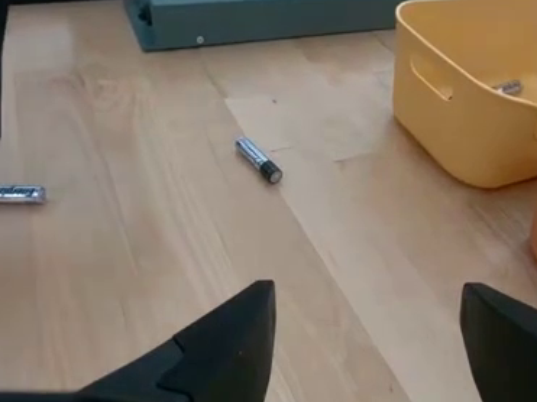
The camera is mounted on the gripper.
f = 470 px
Would the fingertips overshoot the smooth yellow bin seen at 476,41 if the gripper advanced 20 cm? Return a boolean.
False
To be centred horizontally in the shot, must the smooth yellow bin seen at 476,41 move to the right or to the left?
left
